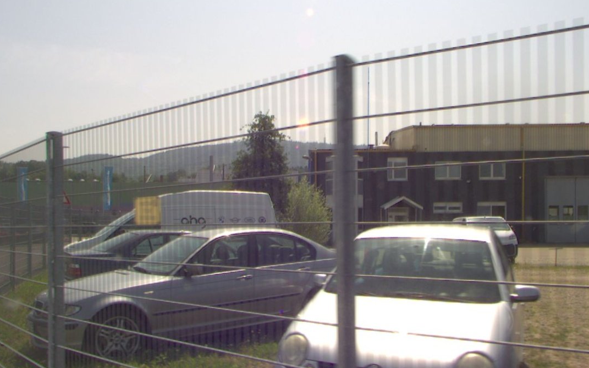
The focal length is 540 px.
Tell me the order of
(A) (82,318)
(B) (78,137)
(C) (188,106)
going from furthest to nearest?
1. (A) (82,318)
2. (B) (78,137)
3. (C) (188,106)

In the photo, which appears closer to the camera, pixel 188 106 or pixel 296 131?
pixel 296 131

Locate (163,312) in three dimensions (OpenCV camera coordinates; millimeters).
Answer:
(-1462, 1373, 5889)

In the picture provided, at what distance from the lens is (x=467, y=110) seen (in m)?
1.93

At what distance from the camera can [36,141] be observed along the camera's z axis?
402cm

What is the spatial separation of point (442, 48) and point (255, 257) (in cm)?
116

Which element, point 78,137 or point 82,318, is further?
point 82,318

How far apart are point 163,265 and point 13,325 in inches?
244

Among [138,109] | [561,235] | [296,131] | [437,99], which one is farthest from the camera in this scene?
[561,235]

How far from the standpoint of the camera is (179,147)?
2.81 meters

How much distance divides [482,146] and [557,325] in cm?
3325

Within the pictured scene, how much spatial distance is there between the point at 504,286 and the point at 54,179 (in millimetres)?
3295

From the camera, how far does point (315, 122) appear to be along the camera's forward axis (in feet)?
7.42

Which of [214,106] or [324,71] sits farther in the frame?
[214,106]

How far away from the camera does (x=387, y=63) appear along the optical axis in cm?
206

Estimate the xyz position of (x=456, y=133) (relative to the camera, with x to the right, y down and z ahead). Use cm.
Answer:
(1169, -346, 3967)

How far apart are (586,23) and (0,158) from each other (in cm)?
470

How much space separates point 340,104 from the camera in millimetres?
2144

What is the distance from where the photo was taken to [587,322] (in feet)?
27.0

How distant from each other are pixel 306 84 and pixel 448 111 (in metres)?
0.63

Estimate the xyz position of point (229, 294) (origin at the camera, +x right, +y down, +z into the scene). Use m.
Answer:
(-0.78, 1.27, 6.35)

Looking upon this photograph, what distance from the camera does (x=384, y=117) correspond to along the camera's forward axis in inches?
81.3

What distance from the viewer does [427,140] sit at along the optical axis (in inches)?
1561
